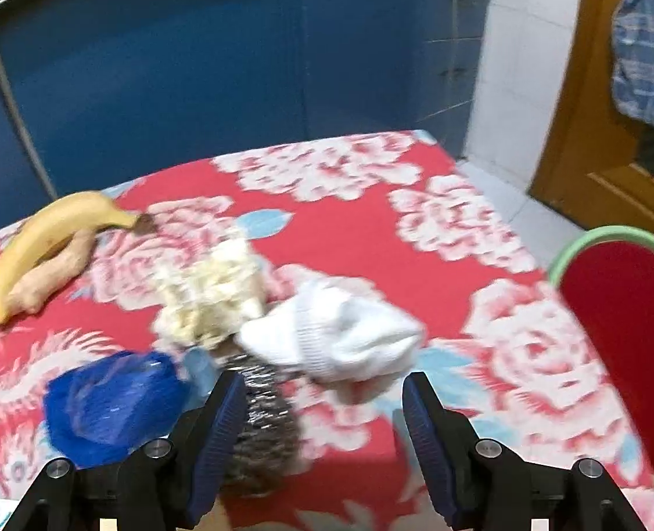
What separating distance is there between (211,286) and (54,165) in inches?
16.21

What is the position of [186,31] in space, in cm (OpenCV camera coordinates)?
(-19.8, -33.6, 40.2)

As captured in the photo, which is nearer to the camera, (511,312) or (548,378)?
(548,378)

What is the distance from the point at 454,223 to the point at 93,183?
1.571 ft

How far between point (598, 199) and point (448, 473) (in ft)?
4.16

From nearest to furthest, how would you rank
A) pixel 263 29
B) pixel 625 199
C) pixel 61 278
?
pixel 61 278, pixel 263 29, pixel 625 199

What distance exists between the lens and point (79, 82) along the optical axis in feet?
1.11

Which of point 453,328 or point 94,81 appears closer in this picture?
point 453,328

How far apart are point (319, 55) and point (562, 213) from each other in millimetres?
1008

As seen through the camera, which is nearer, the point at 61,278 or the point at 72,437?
the point at 72,437

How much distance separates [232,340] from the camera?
16.5cm

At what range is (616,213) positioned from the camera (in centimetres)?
90.3

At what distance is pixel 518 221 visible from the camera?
1.08 meters

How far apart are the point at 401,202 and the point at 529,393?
16.4cm

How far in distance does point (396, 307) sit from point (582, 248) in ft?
0.65

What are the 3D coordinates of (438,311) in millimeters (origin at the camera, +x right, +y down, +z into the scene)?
(64, 26, 197)

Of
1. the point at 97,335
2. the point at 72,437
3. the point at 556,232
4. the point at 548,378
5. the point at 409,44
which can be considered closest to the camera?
the point at 72,437

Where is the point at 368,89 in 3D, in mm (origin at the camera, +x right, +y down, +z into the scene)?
(93, -398, 737)

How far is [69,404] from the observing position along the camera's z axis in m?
0.13

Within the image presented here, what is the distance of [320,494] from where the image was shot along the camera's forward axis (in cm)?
13.3

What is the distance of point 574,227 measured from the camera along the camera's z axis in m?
1.06

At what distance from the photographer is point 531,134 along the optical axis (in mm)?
1044

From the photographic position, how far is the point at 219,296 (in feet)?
0.51
